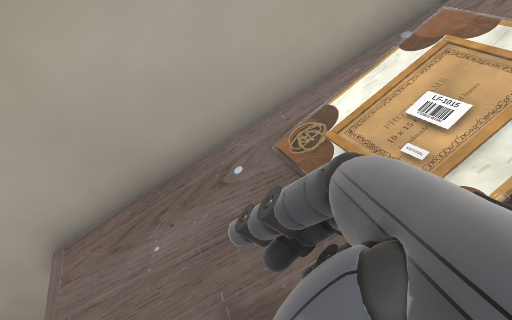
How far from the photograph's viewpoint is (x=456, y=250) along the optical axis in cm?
7.1

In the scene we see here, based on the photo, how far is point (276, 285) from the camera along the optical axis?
1.030 feet

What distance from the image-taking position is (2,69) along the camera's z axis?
1.185 feet

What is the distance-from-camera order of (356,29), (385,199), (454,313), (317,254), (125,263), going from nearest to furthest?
(454,313) → (385,199) → (317,254) → (125,263) → (356,29)

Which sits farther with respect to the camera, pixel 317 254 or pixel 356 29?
pixel 356 29

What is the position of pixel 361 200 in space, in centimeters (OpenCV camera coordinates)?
(2.7, 1.0, 10.5)

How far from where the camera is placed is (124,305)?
1.229 feet

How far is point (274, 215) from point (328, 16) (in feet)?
1.028

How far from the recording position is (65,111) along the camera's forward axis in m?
0.398

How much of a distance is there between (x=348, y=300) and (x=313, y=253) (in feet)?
0.791

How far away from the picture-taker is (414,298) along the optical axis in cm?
7.3

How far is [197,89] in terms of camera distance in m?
0.426

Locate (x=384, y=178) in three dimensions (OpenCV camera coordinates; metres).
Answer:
(0.033, 0.005, 0.105)

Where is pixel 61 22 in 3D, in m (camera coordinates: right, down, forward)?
(-0.168, -0.118, 0.354)

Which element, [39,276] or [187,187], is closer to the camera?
[187,187]

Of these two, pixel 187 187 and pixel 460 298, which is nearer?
pixel 460 298

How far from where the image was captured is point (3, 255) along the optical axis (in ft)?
1.540

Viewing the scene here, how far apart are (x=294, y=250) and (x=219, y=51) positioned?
26.0 centimetres

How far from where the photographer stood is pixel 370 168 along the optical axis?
0.374 feet

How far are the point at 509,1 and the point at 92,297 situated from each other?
50.1cm

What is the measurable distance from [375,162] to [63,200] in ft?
1.372

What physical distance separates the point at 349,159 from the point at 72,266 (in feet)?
1.337

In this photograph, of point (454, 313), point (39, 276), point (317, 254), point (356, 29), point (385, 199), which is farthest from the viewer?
point (39, 276)
